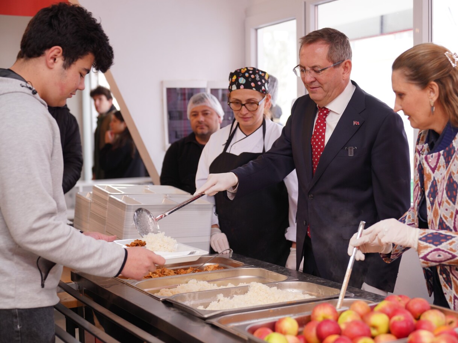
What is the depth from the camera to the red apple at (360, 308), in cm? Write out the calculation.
Opposite edges: (352, 302), (368, 312)
True size across the view ≈ 5.2 cm
Apparent size = sqrt((368 - 352)^2 + (312 - 302)^2) = 19 px
Focal length ≈ 520 px
Depth = focal length * true size / apparent size = 520 * 5.2 / 19 = 142.3 cm
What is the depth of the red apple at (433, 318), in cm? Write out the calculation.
Opposite edges: (422, 313), (444, 323)
True size across the view ≈ 6.4 cm
Apparent size = sqrt((444 - 422)^2 + (323 - 313)^2) = 24 px
Depth = focal length * true size / apparent size = 520 * 6.4 / 24 = 138.7 cm
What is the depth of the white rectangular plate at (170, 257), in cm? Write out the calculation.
Opposite edges: (119, 246), (208, 253)
True size across the view ≈ 33.7 cm
Apparent size = sqrt((208 - 119)^2 + (253 - 246)^2) = 89 px
Depth = focal length * true size / apparent size = 520 * 33.7 / 89 = 196.9 cm
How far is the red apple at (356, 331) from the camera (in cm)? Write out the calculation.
Opposite edges: (341, 334), (370, 328)
True size across the view ≈ 7.2 cm
Apparent size = sqrt((370 - 341)^2 + (334 - 328)^2) = 30 px
Depth = focal length * true size / apparent size = 520 * 7.2 / 30 = 124.8 cm
